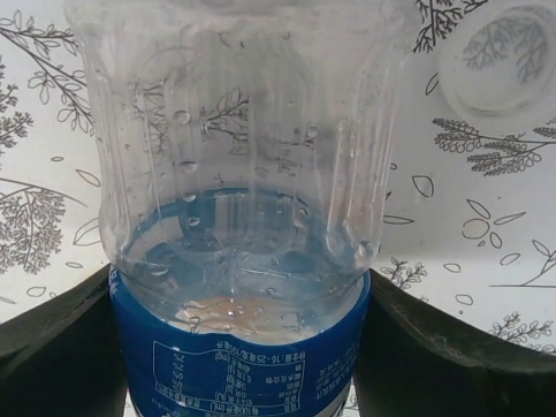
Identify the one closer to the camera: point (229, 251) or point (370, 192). point (229, 251)
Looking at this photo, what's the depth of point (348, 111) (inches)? 5.2 inches
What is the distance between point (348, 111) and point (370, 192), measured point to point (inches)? 1.1 inches
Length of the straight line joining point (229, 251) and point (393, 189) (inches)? 2.3 inches
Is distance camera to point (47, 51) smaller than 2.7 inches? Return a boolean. false
